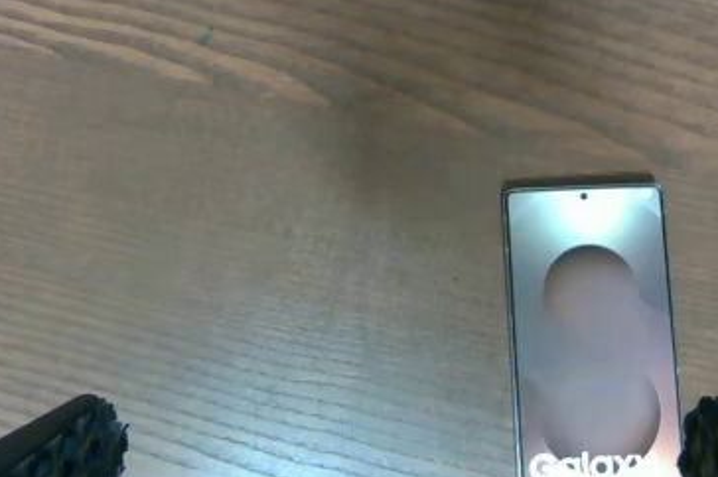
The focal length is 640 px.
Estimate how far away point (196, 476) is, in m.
0.293
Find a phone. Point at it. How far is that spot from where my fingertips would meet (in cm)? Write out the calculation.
Where the fingertips would meet: pixel (401, 435), depth ≈ 9.5 cm
Phone: pixel (584, 225), depth ≈ 30.4 cm
Ahead = object depth − fingertip depth = 30.4 − 9.5 = 20.9 cm
Right of the fingertips ≈ 8.5 cm
Down from the fingertips ≈ -2.6 cm
Distance = √(ahead² + right² + down²) = √(20.9² + 8.5² + (-2.6)²) = 22.7 cm
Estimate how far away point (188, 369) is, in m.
0.298
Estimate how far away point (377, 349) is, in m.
0.303
